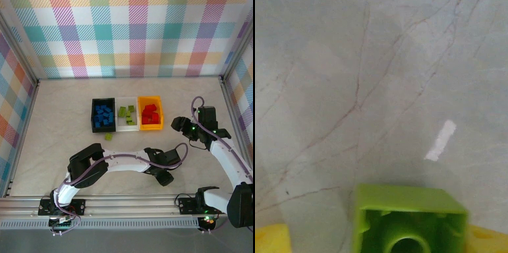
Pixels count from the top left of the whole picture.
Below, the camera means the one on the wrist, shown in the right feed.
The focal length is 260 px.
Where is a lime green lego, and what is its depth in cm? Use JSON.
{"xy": [408, 243], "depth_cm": 8.2}
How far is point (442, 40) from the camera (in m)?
0.088
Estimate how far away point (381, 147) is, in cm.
9.2
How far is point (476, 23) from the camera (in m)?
0.088
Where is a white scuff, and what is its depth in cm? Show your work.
Position in the image: (439, 140)
Endpoints: (429, 160), (452, 121)
Size in the image = √((452 - 429)² + (160 - 121)²) = 45 px
Actual size ≈ 1.6 cm
Depth = focal length · actual size / size in the image = 260 · 1.6 / 45 = 9.2 cm
